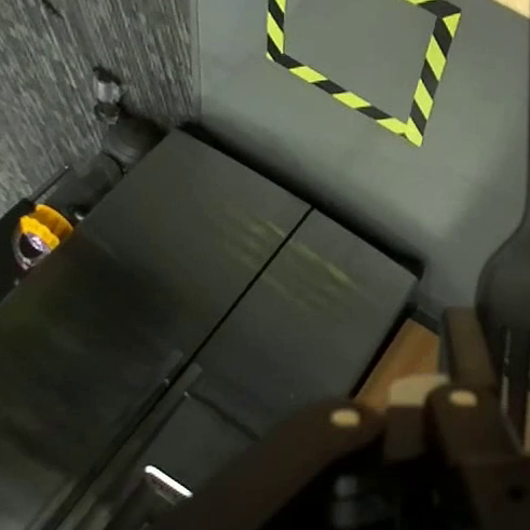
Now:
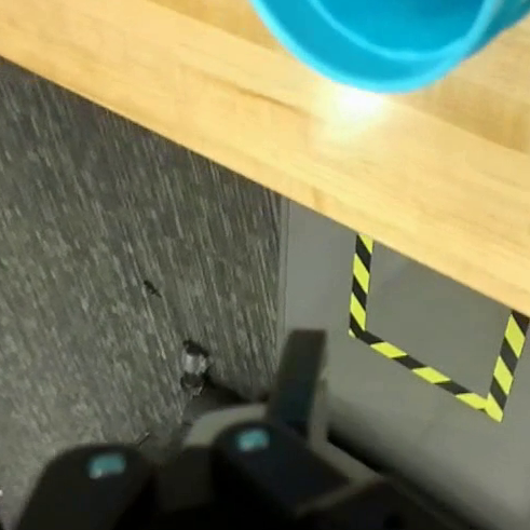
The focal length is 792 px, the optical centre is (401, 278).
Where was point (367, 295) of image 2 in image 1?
[284, 14]
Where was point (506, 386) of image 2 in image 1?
[426, 110]
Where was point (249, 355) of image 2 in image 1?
[164, 82]
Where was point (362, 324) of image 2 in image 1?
[280, 46]
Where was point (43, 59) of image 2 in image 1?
out of view
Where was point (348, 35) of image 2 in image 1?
out of view
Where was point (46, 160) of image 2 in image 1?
out of view
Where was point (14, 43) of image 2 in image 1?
out of view
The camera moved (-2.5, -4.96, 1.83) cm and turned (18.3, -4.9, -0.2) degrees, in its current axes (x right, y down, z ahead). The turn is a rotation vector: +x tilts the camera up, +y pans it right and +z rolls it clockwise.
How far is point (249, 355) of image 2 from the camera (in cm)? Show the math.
In image 1: (164, 82)
Lens distortion: small
Without the rotation = (164, 82) rotated by (-18.3, 4.9, 0.2) degrees = (242, 340)
Disparity in y = 340 - 355 = -15 px
Pixels from centre = 340 - 278 = 62 px
Depth = (focal length · move down - pixels from centre · move ahead) / disparity = (792 · (-4.96) - 62 · 1.83) / (-15) = (-3928.32 - 113.46) / (-15) = -4041.78 / (-15) = 269.5 cm
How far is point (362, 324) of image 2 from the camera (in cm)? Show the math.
In image 1: (280, 46)
Lens distortion: small
Without the rotation = (280, 46) rotated by (-18.3, 4.9, 0.2) degrees = (353, 306)
Disparity in y = 306 - 324 = -18 px
Pixels from centre = 306 - 278 = 28 px
Depth = (focal length · move down - pixels from centre · move ahead) / disparity = (792 · (-4.96) - 28 · 1.83) / (-18) = (-3928.32 - 51.24) / (-18) = -3979.56 / (-18) = 221.1 cm
